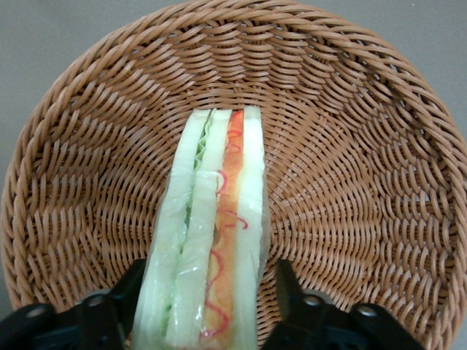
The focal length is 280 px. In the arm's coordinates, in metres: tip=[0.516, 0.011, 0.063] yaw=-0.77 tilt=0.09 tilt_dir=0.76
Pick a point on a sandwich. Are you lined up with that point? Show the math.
Sandwich: pixel (211, 240)
Where the gripper would land: (214, 269)
Gap right in the image ≈ 0.002 m
Gap up in the image ≈ 0.028 m
Image right, in the arm's axes = (cos(yaw), sin(yaw)) = (cos(-0.77), sin(-0.77)) = (0.718, -0.696)
Image up, in the arm's axes = (-sin(yaw), cos(yaw)) = (0.696, 0.718)
Move = gap right · image right + gap up · image up = 0.002 · (0.718, -0.696) + 0.028 · (0.696, 0.718) = (0.021, 0.019) m
Goal = tip + move = (0.516, 0.011) + (0.021, 0.019) = (0.537, 0.030) m
Distance to move = √(0.021² + 0.019²) = 0.028 m
Lined up (within 0.02 m)? 0.028 ≥ 0.02, so no
